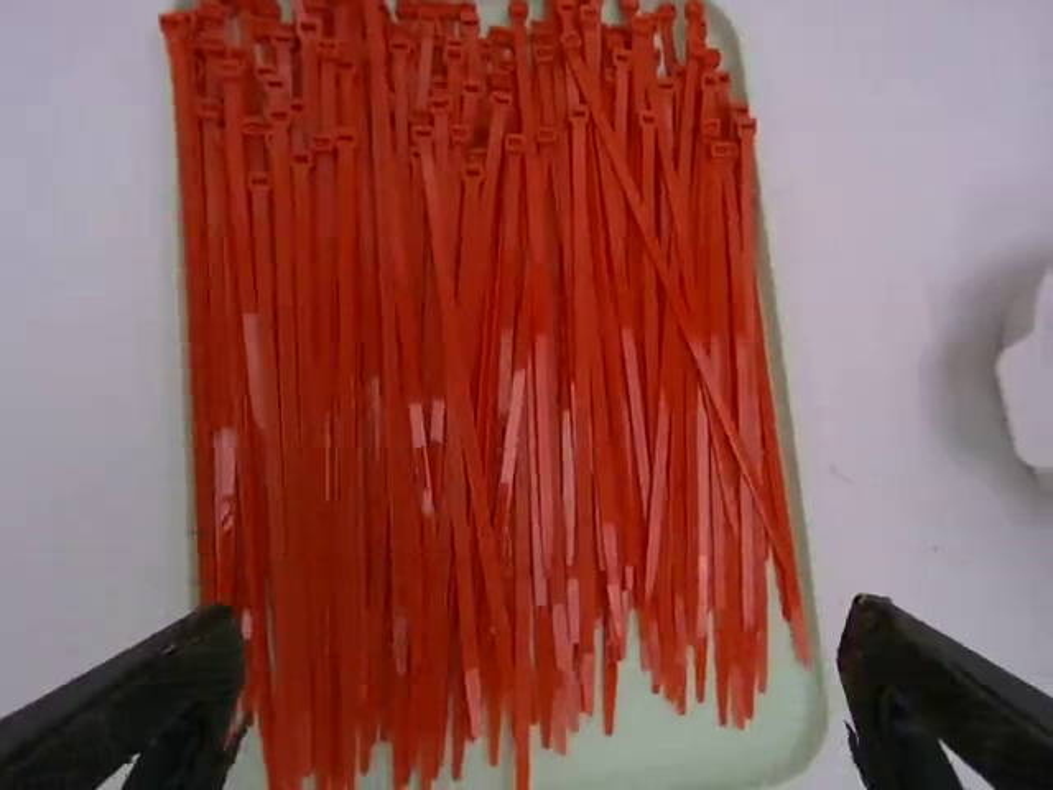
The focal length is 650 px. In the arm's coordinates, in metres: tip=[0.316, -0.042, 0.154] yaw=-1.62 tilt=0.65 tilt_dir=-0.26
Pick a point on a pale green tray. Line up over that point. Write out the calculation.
Pale green tray: pixel (747, 746)
Going straight down, the gripper lands at: (475, 559)
Offset right in the picture ≈ 0.123 m
Offset up in the picture ≈ -0.085 m
Picture right, in the arm's axes = (cos(yaw), sin(yaw)) = (cos(-1.62), sin(-1.62)) = (-0.049, -0.999)
Picture up, in the arm's axes = (-sin(yaw), cos(yaw)) = (0.999, -0.049)
Move = offset right * picture right + offset up * picture up = 0.123 * (-0.049, -0.999) + (-0.085) * (0.999, -0.049) = (-0.091, -0.119) m
Target = tip + move = (0.316, -0.042) + (-0.091, -0.119) = (0.225, -0.161) m
Distance to move = sqrt((-0.091)^2 + (-0.119)^2) = 0.150 m
Lined up to begin with (within 0.02 m)? 0.150 >= 0.02, so no
